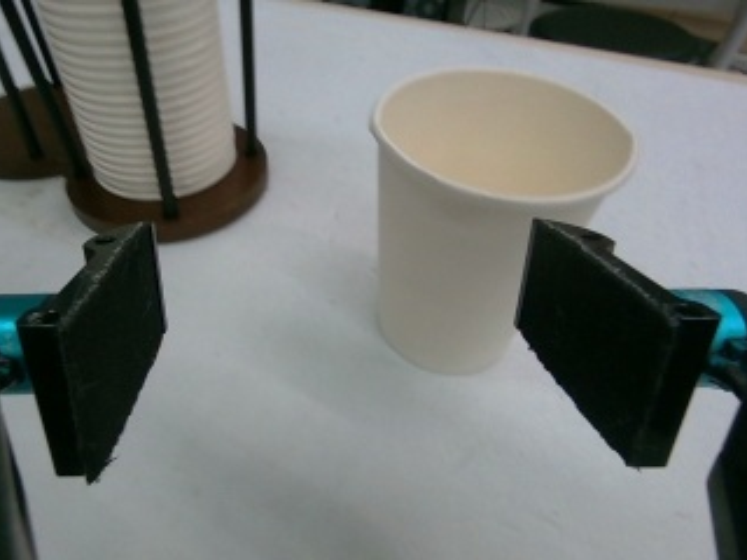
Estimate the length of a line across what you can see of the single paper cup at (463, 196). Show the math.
Real size ~ 9.9 cm
Edges: (378, 317), (545, 80)
Size in pixels = sqrt((545 - 378)**2 + (317 - 80)**2) = 290 px
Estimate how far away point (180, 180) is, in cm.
24.5
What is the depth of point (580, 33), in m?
0.99
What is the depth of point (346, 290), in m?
0.22
